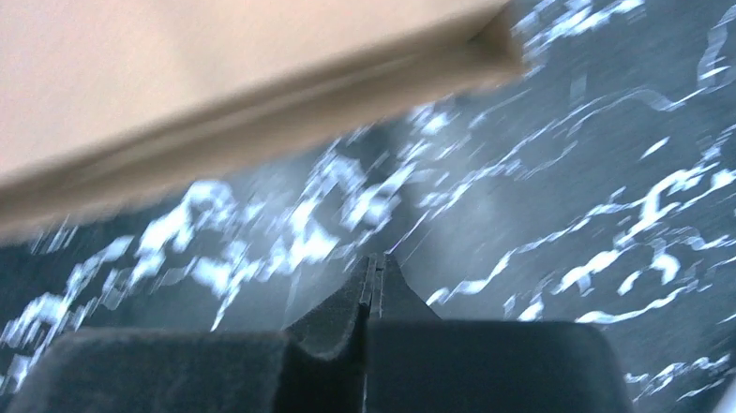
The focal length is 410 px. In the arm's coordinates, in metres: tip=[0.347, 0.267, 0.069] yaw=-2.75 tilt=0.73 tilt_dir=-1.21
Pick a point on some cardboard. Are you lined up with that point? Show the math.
Cardboard: at (172, 83)
Going straight down, the gripper lands at: (378, 235)
Gap right in the picture ≈ -0.062 m
Gap up in the picture ≈ 0.061 m
Picture right, in the arm's axes = (cos(yaw), sin(yaw)) = (cos(-2.75), sin(-2.75)) = (-0.924, -0.382)
Picture up, in the arm's axes = (-sin(yaw), cos(yaw)) = (0.382, -0.924)
Move = gap right × picture right + gap up × picture up = -0.062 × (-0.924, -0.382) + 0.061 × (0.382, -0.924) = (0.081, -0.033) m
Target = tip + move = (0.347, 0.267) + (0.081, -0.033) = (0.428, 0.234) m
Length of the move = √(0.081² + (-0.033)²) = 0.087 m
Lined up (within 0.02 m)? 0.087 ≥ 0.02, so no
